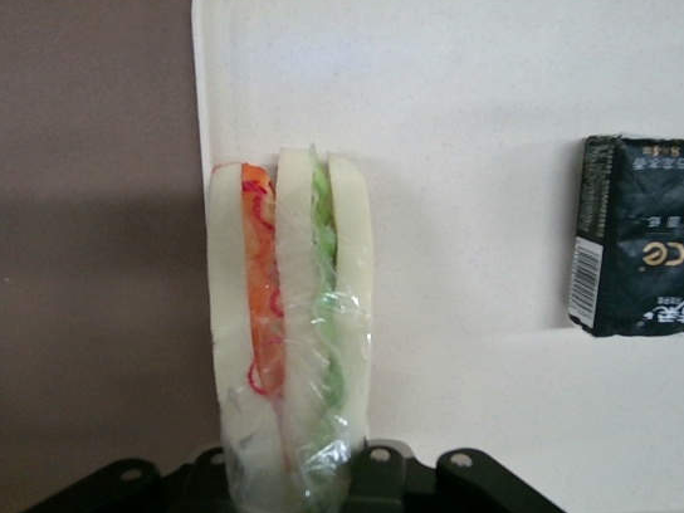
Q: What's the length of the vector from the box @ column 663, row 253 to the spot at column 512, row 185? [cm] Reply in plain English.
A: A string stretched from the box @ column 663, row 253 to the spot at column 512, row 185 would measure 5.8 cm.
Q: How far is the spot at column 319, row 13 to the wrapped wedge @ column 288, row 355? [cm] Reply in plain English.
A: Taking depth into account, the spot at column 319, row 13 and the wrapped wedge @ column 288, row 355 are 12.3 cm apart.
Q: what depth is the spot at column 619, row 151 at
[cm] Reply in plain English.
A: From where the picture was taken, the spot at column 619, row 151 is about 15.7 cm away.
